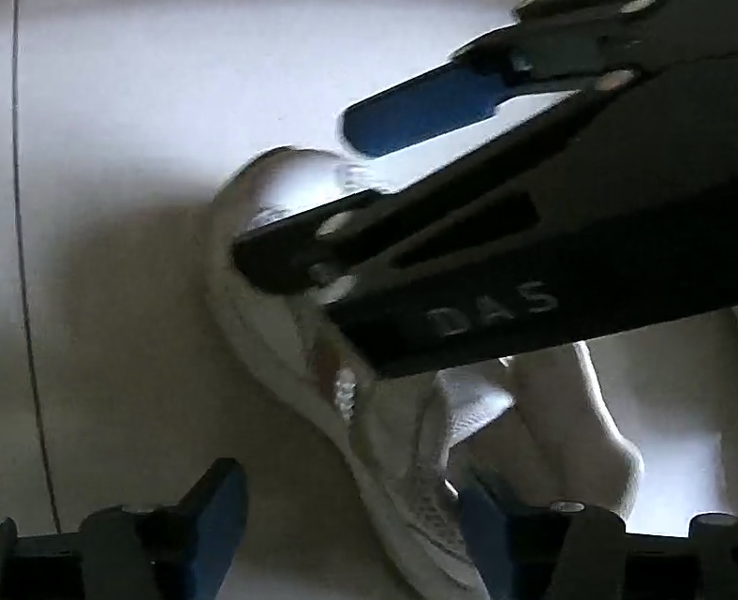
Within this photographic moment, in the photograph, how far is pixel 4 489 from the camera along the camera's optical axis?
0.181 metres

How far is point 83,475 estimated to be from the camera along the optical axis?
0.627 feet

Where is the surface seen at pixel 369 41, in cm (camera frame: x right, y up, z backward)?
(0.0, 10.9, -28.6)

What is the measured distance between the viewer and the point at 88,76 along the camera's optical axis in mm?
235

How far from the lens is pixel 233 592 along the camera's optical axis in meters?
0.195

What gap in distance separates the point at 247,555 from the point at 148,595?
0.130 meters

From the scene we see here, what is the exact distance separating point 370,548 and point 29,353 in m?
0.122

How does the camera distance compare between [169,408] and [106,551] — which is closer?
[106,551]

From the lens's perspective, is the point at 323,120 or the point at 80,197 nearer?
the point at 80,197

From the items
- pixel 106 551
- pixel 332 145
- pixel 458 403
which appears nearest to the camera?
pixel 106 551

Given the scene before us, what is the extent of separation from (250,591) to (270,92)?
17.7 centimetres

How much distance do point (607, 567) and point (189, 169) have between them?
0.197 meters

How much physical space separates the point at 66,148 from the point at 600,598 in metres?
0.216

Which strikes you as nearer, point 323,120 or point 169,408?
point 169,408

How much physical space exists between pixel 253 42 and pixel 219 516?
206mm

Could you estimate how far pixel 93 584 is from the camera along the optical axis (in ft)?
0.257

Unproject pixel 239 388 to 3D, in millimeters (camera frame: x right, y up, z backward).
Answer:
(-40, -27, -217)

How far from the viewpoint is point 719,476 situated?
0.280 metres

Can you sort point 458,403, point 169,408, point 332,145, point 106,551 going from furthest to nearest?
1. point 332,145
2. point 169,408
3. point 458,403
4. point 106,551

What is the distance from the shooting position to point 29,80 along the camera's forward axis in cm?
22.6

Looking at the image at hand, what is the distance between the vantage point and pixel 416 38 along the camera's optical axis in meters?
0.296

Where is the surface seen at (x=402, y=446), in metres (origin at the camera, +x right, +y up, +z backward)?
(0.008, -0.037, -0.175)

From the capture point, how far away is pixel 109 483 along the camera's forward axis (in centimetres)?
19.3
